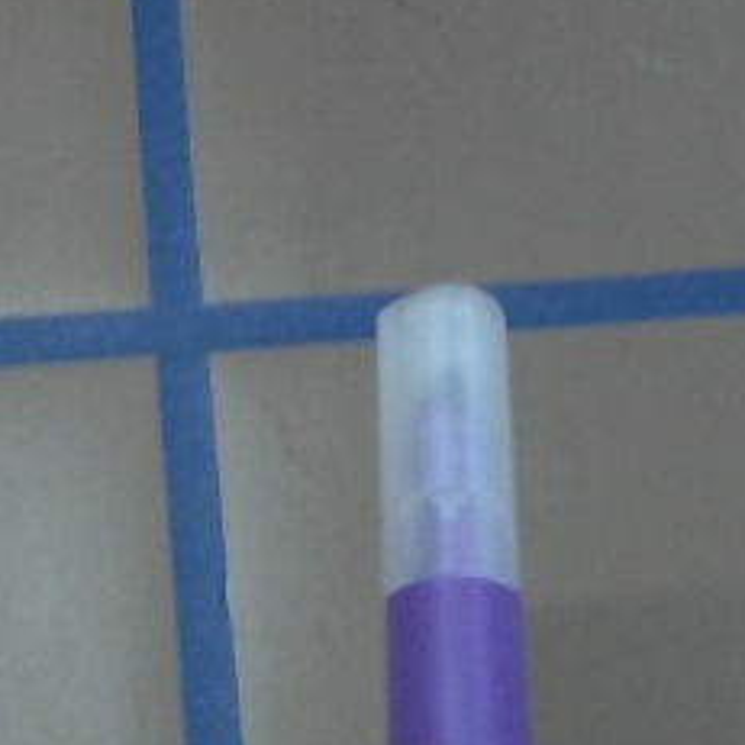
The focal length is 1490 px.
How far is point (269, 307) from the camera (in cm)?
28.9
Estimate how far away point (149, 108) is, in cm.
30.2
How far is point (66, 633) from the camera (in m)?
0.27
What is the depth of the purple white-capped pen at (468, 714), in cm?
15.5
